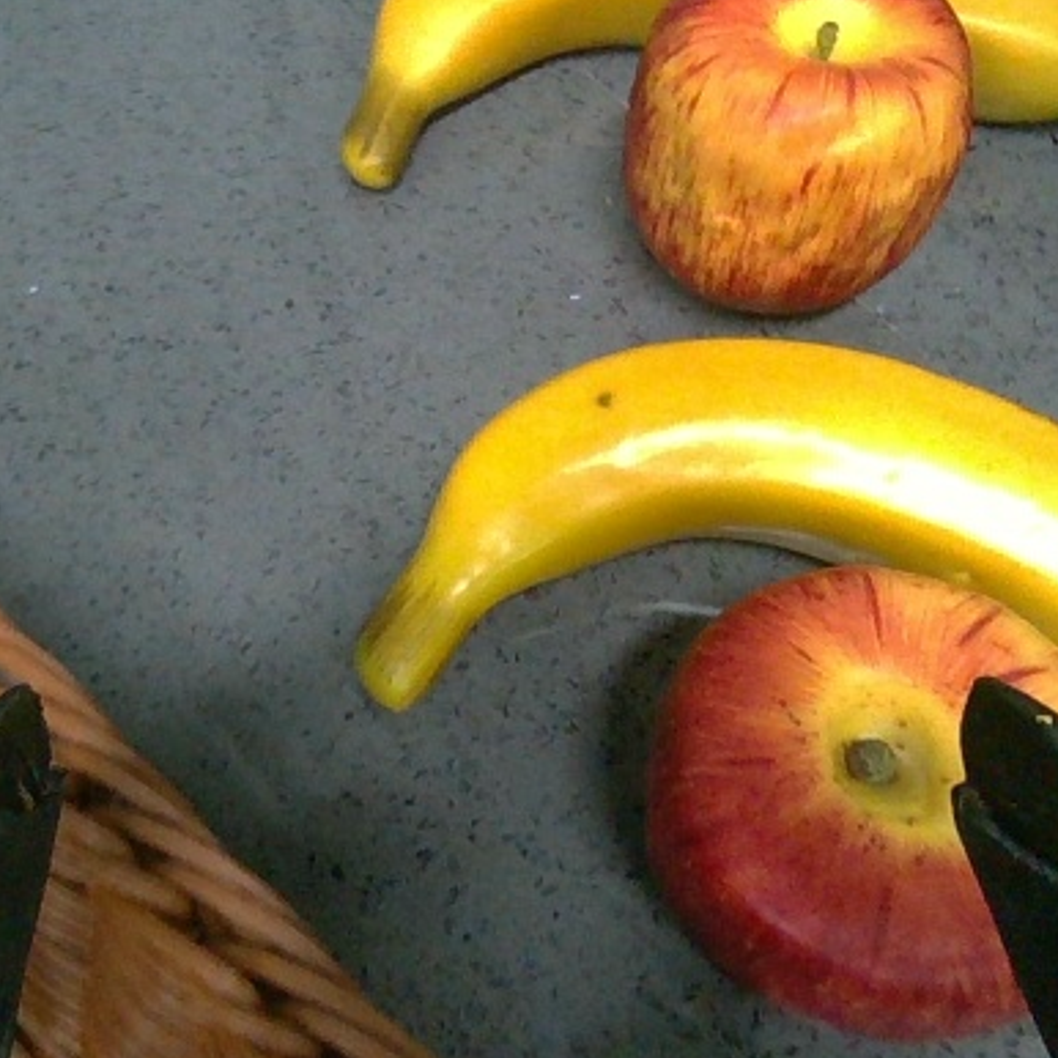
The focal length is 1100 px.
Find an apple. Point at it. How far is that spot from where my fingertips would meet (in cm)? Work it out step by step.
Where the fingertips would meet: pixel (479, 698), depth ≈ 10.2 cm
Apple: pixel (796, 149), depth ≈ 20.6 cm
Ahead = object depth - fingertip depth = 20.6 - 10.2 = 10.4 cm
Right of the fingertips ≈ 6.9 cm
Down from the fingertips ≈ -8.2 cm
Distance = √(ahead² + right² + down²) = √(10.4² + 6.9² + (-8.2)²) = 14.9 cm
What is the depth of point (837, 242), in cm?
21.9
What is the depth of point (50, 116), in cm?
30.4
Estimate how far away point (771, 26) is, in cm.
21.6
